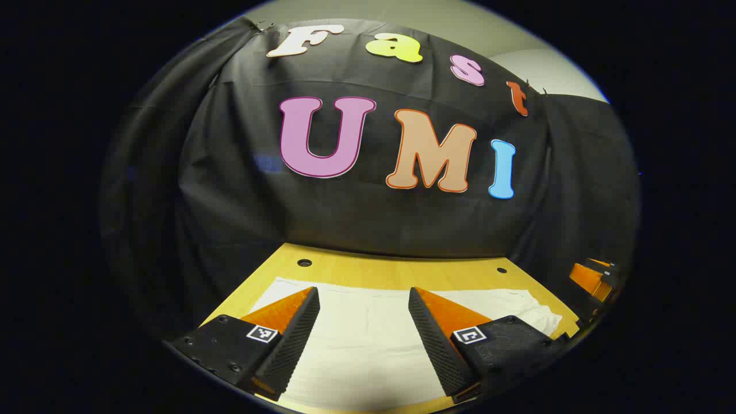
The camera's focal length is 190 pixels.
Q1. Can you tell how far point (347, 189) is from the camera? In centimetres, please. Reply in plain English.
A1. Estimated at 59.2 cm.

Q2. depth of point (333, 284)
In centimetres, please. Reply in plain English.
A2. Looks like 48.3 cm.

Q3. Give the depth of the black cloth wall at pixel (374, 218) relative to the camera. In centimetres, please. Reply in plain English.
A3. It's roughly 62.9 cm from the lens.

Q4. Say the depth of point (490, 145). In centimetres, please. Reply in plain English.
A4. 52.5 cm, roughly.

